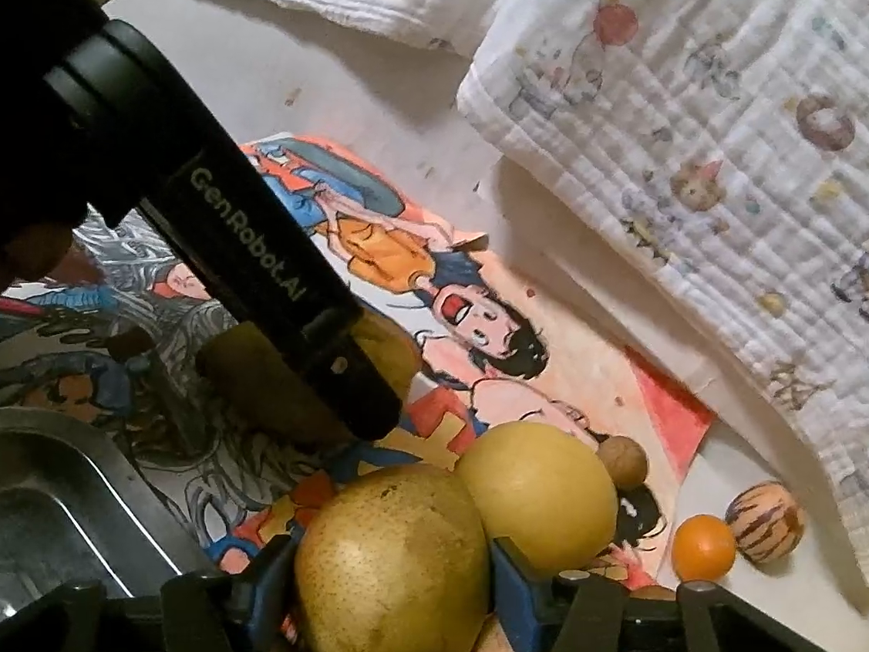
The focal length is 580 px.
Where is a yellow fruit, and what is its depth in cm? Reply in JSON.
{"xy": [542, 491], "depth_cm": 18.2}
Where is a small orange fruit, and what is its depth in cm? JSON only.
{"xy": [705, 550], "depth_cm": 23.9}
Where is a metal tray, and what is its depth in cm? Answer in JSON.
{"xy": [7, 484], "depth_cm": 14.2}
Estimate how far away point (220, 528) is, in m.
0.17
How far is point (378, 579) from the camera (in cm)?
11.3
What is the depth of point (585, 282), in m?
0.34
